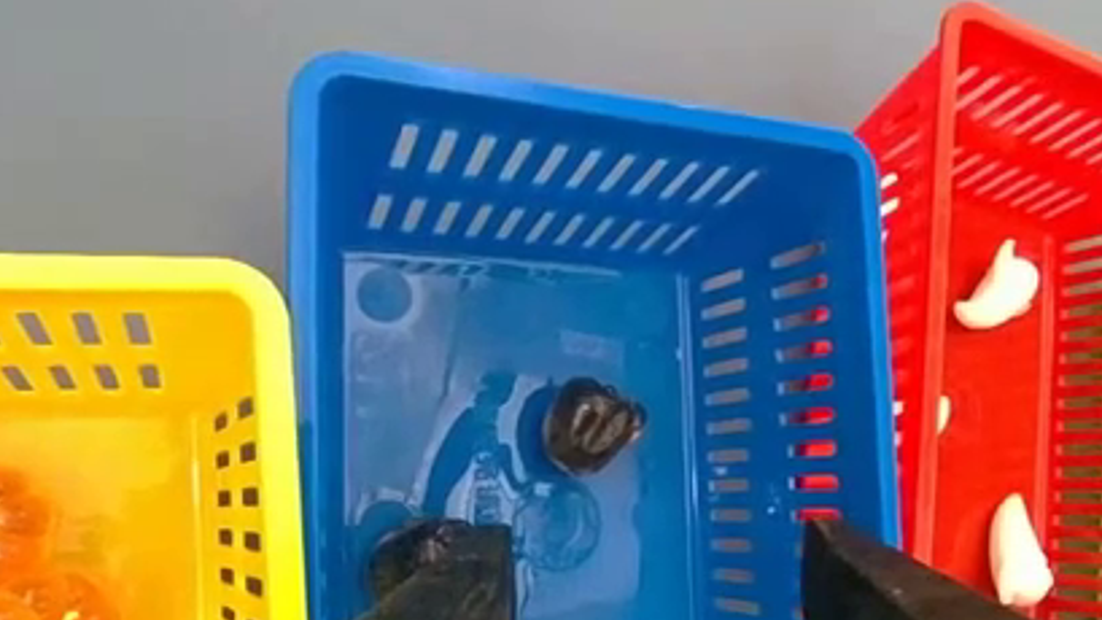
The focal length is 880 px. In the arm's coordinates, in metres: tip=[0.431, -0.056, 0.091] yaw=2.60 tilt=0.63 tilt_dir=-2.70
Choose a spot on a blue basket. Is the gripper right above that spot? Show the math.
Blue basket: at (588, 214)
Spot straight below the gripper: (464, 574)
Error right in the image ≈ 0.019 m
Error up in the image ≈ 0.075 m
Image right, in the arm's axes = (cos(yaw), sin(yaw)) = (cos(2.60), sin(2.60)) = (-0.857, 0.516)
Image up, in the arm's axes = (-sin(yaw), cos(yaw)) = (-0.516, -0.857)
Move = error right · image right + error up · image up = 0.019 · (-0.857, 0.516) + 0.075 · (-0.516, -0.857) = (-0.055, -0.054) m
Target = tip + move = (0.431, -0.056) + (-0.055, -0.054) = (0.376, -0.110) m
Length of the move = √((-0.055)² + (-0.054)²) = 0.077 m
Lined up (within 0.02 m)? 0.077 ≥ 0.02, so no
